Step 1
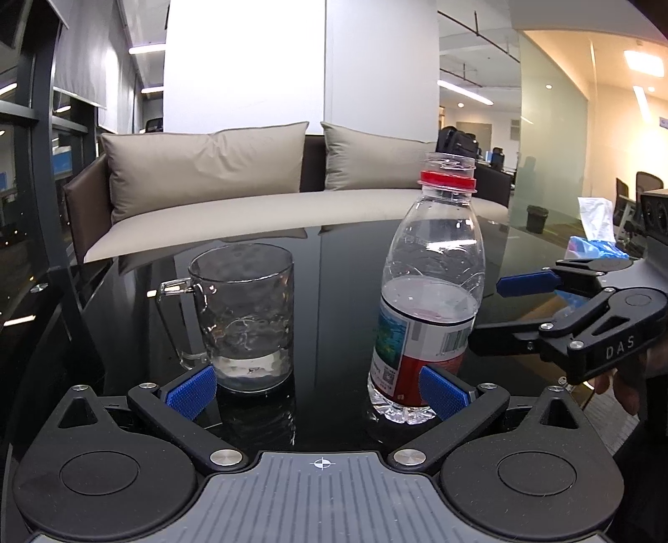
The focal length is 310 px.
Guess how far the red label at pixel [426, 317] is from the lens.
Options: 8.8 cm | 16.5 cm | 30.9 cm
16.5 cm

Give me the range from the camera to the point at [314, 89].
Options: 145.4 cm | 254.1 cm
145.4 cm

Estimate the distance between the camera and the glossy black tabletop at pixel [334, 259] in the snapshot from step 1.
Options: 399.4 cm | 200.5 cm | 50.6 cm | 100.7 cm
50.6 cm

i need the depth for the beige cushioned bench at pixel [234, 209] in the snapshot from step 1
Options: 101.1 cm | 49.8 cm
101.1 cm

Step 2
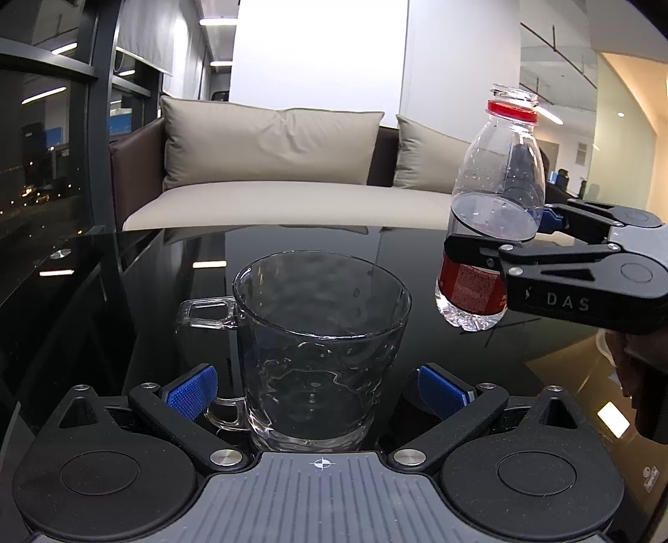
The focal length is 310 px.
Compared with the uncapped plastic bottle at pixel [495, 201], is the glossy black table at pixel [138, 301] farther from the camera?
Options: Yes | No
Yes

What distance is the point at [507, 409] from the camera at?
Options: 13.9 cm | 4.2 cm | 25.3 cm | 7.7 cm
7.7 cm

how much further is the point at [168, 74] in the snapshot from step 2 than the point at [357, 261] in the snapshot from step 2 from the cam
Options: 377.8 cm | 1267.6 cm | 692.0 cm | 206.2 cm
206.2 cm

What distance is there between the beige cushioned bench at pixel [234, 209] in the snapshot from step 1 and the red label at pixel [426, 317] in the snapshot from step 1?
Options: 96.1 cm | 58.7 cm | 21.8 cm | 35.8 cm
96.1 cm

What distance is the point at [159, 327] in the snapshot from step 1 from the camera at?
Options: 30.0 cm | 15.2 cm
30.0 cm

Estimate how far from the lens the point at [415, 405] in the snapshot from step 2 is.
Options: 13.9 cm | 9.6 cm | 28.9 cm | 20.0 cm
20.0 cm

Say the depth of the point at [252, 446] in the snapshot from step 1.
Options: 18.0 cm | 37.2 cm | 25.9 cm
18.0 cm

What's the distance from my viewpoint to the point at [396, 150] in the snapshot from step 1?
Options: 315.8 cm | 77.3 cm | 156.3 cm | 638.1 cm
156.3 cm

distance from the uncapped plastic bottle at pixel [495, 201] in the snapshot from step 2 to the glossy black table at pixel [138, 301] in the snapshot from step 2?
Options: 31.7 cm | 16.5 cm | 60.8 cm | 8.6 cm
31.7 cm

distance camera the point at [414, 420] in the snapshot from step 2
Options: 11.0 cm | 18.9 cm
18.9 cm

